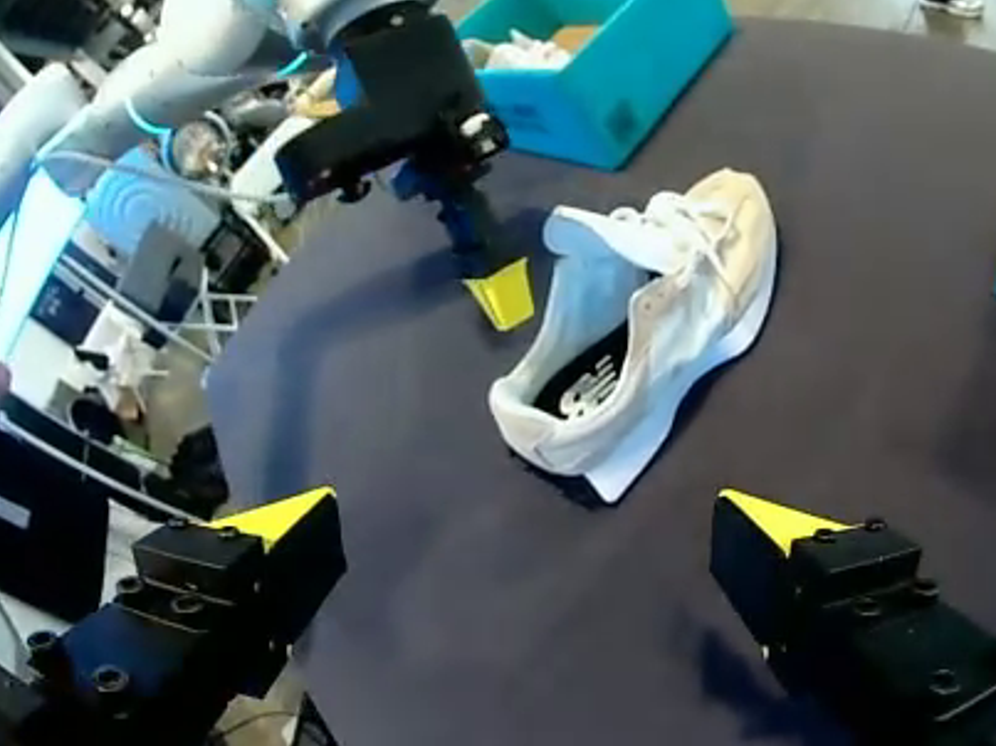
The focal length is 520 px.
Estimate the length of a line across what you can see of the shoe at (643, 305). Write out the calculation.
Actual size ≈ 21.3 cm
Opposite edges: (586, 481), (680, 194)
Size in pixels = √((680 - 586)² + (481 - 194)²) = 302 px
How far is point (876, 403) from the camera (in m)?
0.294
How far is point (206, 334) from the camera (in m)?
2.860
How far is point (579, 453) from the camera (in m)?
0.330
